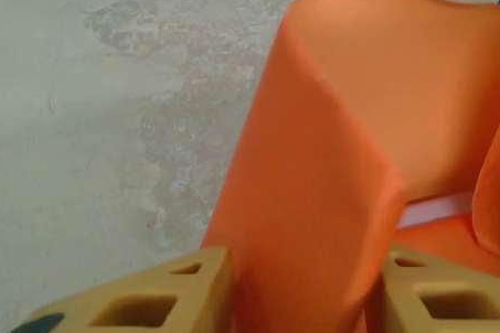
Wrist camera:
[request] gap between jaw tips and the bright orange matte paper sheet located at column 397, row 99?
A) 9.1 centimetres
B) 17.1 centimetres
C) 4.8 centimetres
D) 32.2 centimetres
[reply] C)
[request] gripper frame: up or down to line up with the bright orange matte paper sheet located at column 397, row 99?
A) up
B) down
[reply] A)
